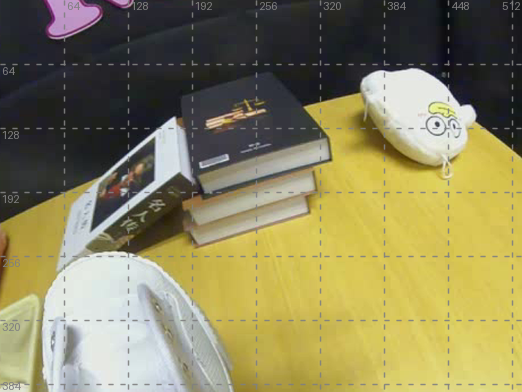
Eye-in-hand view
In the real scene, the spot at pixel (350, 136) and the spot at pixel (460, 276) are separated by 366 millimeters, point to point.
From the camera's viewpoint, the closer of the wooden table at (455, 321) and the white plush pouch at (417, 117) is the wooden table.
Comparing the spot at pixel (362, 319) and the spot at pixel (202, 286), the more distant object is the spot at pixel (202, 286).
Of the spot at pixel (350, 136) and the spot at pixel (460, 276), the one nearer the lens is the spot at pixel (460, 276).
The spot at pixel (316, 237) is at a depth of 482 millimeters.
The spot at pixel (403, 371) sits 310 millimeters from the camera.
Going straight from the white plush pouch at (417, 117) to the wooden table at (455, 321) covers 332 millimeters.
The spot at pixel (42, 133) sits 711 millimeters from the camera.
